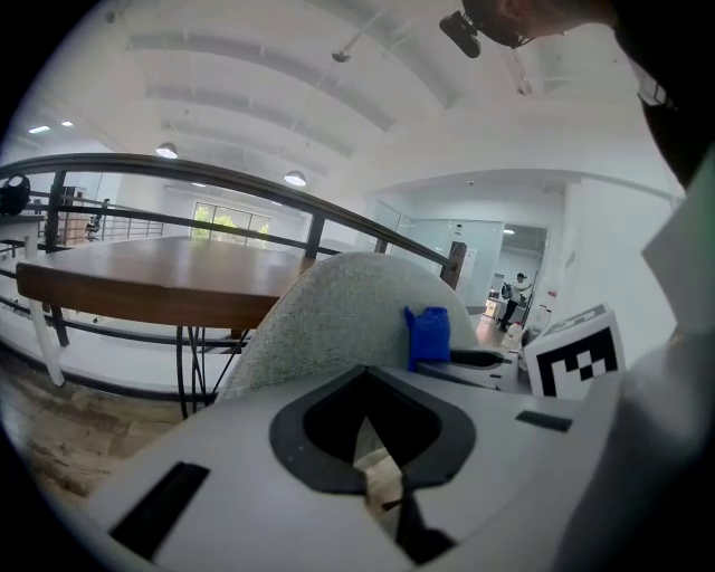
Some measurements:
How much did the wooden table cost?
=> The photo can't tell us the table's price.
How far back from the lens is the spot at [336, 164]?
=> Its depth is about 4.50 m.
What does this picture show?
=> It shows a fisheye view of a bright, white-walled interior with a wooden table, a grey chair back and a railing, seen from above a pale gripper-like device.
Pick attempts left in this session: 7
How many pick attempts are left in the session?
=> 7 pick attempts
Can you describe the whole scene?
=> A wide-angle view shows a bright indoor space with a white ceiling, hanging lamps and a dark railing. A wooden table and a light grey rounded chair back stand nearby, along with a bright blue item and a block bearing a black-and-white marker. A person is visible in the background near a doorway.
